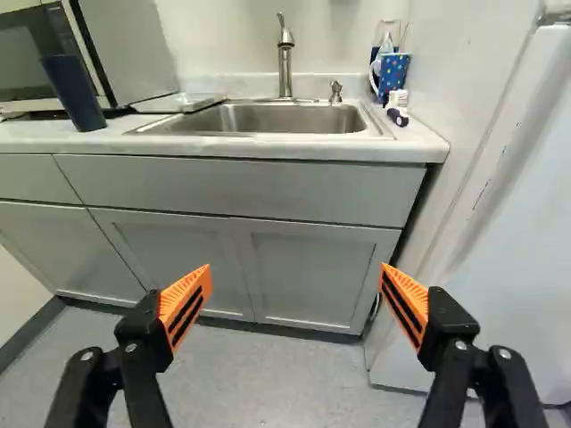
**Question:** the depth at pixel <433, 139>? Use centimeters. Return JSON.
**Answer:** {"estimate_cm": 43.2}

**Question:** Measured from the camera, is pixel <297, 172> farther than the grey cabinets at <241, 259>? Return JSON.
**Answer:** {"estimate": false}

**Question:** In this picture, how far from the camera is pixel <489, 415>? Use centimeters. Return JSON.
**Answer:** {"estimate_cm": 9.2}

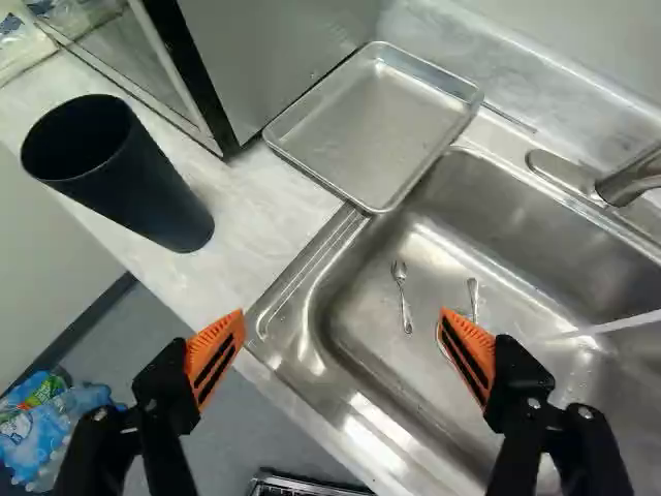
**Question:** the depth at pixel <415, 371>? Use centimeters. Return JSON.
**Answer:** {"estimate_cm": 49.0}

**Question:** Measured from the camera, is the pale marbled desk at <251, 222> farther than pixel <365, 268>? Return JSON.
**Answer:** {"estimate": false}

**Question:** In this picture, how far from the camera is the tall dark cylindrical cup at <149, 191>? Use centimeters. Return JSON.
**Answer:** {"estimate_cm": 22.4}

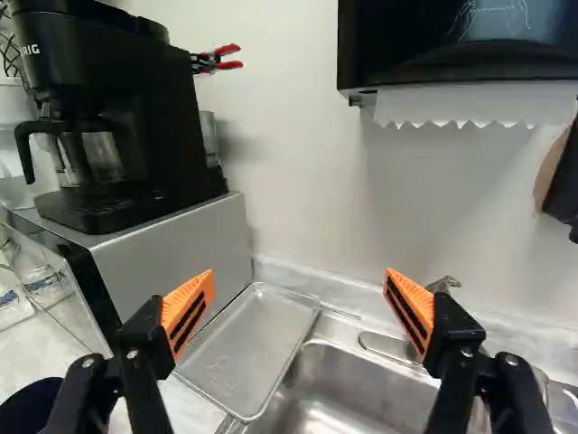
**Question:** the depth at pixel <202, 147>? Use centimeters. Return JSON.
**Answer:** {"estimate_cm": 47.5}

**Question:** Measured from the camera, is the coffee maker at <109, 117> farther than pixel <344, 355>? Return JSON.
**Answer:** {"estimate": false}

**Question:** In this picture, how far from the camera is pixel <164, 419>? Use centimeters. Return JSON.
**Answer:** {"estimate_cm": 7.9}

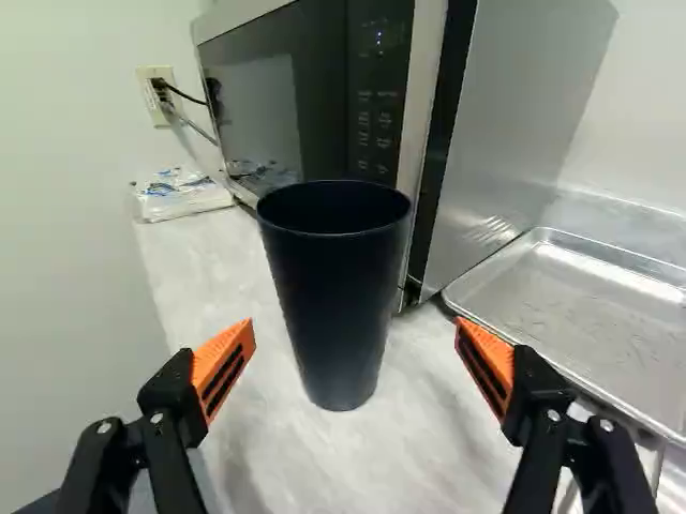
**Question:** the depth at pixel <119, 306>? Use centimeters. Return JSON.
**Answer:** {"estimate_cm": 67.9}

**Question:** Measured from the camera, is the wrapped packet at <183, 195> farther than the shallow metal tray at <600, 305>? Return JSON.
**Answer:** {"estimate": true}

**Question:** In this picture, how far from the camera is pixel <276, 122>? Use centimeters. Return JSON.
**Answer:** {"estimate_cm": 31.5}

